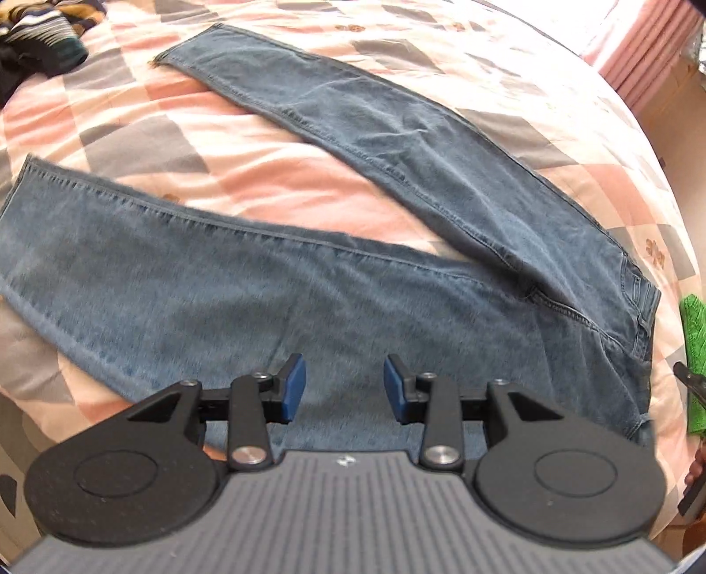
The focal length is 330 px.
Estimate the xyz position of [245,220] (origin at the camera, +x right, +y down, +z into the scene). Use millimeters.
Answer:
(-94, -57, 292)

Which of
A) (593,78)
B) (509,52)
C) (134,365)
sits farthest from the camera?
(593,78)

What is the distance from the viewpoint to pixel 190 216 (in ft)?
0.944

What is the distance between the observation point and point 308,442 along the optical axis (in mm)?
234

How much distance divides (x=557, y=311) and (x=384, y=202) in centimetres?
22.1

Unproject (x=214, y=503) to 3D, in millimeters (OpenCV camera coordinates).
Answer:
(-24, 39, 45)

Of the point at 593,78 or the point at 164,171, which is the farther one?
the point at 593,78

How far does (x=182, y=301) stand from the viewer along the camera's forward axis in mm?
260

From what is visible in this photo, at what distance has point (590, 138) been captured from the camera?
48.2 centimetres

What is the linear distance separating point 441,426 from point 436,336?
21.8 centimetres

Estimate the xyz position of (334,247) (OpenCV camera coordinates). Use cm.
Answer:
(-1.2, -3.1, 28.7)

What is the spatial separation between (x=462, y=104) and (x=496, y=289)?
33.8 cm

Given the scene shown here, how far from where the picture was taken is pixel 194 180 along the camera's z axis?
1.037ft

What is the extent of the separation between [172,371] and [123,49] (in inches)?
22.93

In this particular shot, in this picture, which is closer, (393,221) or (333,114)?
(393,221)

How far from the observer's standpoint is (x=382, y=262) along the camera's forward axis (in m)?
0.288

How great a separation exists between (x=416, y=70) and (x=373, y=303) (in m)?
0.466

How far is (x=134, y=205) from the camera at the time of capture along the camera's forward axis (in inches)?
10.79

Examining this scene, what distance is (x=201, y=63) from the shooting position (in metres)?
0.396

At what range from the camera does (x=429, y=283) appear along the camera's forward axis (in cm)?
29.2

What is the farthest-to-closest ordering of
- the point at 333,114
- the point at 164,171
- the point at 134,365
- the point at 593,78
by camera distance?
the point at 593,78 > the point at 333,114 > the point at 164,171 > the point at 134,365

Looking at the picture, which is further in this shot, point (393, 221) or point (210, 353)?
point (393, 221)

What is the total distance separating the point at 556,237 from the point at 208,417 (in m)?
0.442
